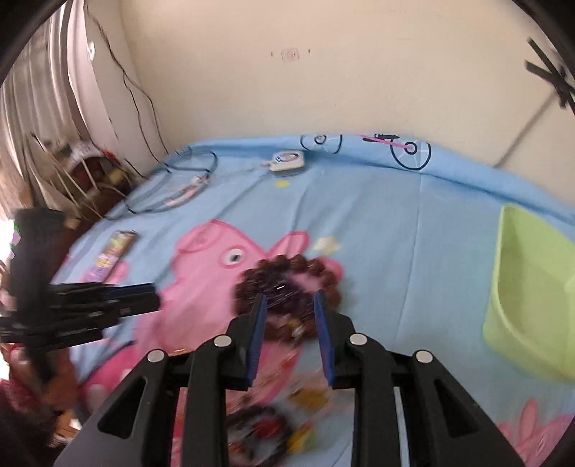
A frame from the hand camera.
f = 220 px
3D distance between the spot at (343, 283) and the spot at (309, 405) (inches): 4.3
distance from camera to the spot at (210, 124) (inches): 19.4
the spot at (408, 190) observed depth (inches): 10.8
